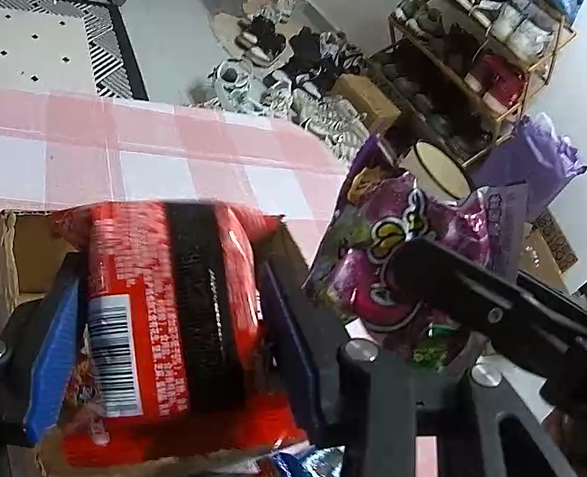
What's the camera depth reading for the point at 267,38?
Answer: roughly 2.16 meters
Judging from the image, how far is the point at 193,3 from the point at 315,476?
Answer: roughly 2.54 meters
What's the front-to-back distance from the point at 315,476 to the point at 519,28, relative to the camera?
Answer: roughly 1.31 meters
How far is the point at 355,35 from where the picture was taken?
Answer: roughly 2.94 meters
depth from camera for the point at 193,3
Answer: roughly 2.27 meters
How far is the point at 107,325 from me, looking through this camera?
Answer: roughly 0.10 meters
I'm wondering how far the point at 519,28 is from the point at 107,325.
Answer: roughly 2.15 meters
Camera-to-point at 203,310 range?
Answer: roughly 0.11 meters
